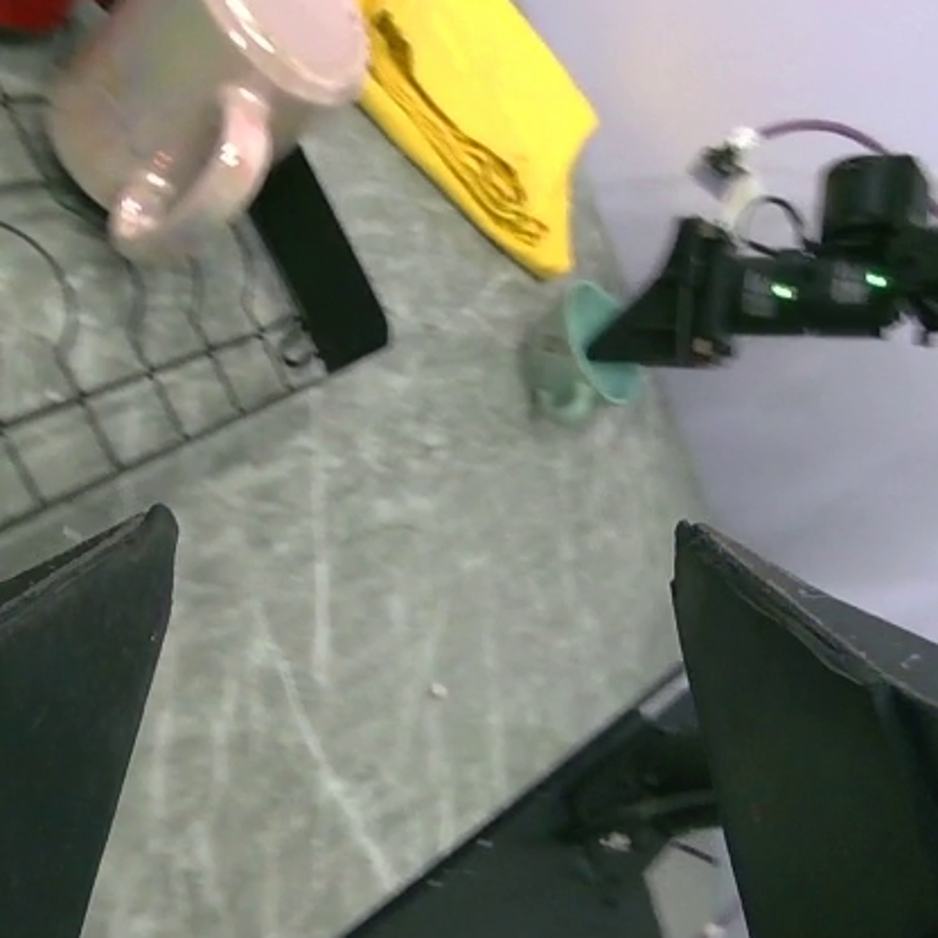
- Should the operator aim the camera further left or right to push the beige mug out of the frame sooner?
Options: right | left
- right
- As a diptych made by cutting this image in two, which panel omits the handle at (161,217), right or left?
Options: left | right
- right
- If you stood in front of the camera looking at it, would the beige mug be on your left?
Options: yes | no
- no
- Someone sees this photo reflected in a mirror. Which half, left or right, should they look at to find the handle?
Options: right | left
- right
